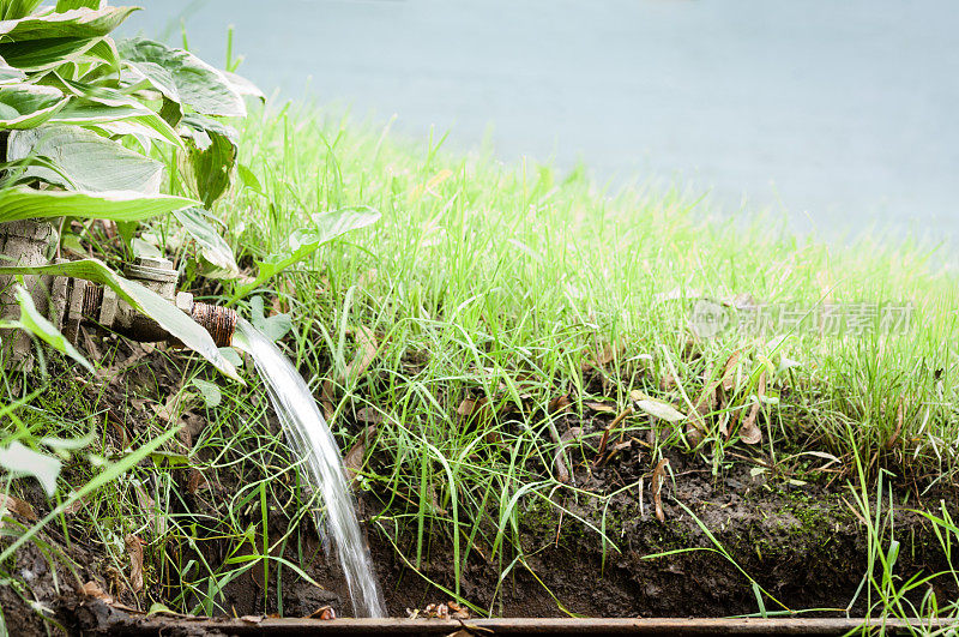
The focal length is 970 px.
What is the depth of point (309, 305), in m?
1.063
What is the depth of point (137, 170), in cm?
80.0
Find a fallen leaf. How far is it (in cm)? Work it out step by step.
Position in the image: (751, 418)
Edge pixels: (747, 444), (764, 372)
Span in the image = √((764 − 747)² + (444 − 372)²) = 74 px
Real span ≈ 7.8 cm
Depth = focal length × real span / span in the image = 970 × 7.8 / 74 = 102.2 cm
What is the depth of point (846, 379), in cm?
102.6
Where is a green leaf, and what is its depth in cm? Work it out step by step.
Position in the image: (85, 160)
Edge pixels: (8, 140), (161, 179)
Span in the image = √((161 − 8)² + (179 − 140)²) = 158 px
Real span ≈ 13.0 cm
Depth = focal length × real span / span in the image = 970 × 13.0 / 158 = 79.8 cm
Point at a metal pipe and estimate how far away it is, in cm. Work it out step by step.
Position in the image: (124, 316)
Edge pixels: (52, 299), (236, 316)
Span in the image = √((236 − 52)² + (316 − 299)²) = 185 px
Real span ≈ 16.4 cm
Depth = focal length × real span / span in the image = 970 × 16.4 / 185 = 86.0 cm
